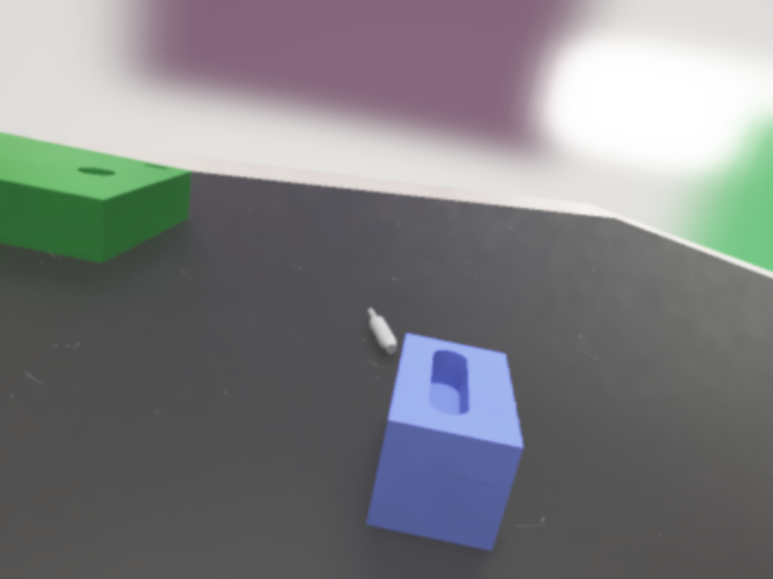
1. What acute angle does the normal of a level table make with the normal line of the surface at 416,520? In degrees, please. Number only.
90
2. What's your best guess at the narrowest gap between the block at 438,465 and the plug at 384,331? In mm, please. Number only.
62
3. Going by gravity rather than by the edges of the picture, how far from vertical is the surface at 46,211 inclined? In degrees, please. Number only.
0
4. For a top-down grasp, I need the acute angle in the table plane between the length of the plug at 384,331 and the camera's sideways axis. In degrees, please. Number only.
76
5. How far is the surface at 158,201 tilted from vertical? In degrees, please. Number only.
0
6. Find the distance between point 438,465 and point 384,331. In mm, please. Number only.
149
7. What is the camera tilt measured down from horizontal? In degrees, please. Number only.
19
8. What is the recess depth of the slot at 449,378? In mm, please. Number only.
15
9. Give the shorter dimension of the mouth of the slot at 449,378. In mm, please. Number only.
14
